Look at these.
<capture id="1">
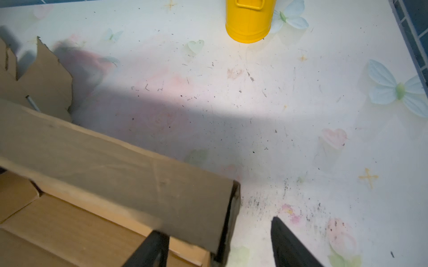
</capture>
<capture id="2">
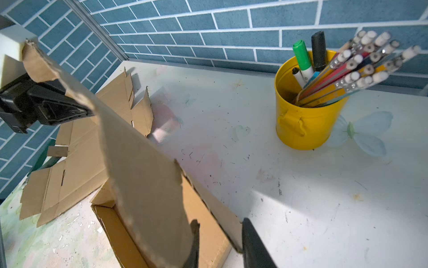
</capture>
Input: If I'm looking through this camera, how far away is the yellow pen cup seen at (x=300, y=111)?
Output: Approx. 19.0 centimeters
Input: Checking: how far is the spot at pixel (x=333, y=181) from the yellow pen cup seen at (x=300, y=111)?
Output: Approx. 13.2 centimeters
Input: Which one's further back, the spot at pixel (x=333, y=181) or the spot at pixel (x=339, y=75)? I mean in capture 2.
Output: The spot at pixel (x=333, y=181)
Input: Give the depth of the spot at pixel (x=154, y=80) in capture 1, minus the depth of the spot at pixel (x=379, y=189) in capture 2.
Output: 7.9 centimeters
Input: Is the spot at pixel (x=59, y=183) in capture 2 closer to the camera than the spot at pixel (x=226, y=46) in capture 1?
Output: No
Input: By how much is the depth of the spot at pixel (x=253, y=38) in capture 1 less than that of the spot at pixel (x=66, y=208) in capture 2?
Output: 12.0 centimeters
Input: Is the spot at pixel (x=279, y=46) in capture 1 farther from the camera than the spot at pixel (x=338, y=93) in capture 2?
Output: Yes
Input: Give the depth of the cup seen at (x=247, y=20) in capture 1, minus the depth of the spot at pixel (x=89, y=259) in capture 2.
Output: -6.2 centimeters
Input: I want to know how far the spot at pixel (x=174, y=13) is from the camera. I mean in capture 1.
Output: Approx. 34.5 centimeters
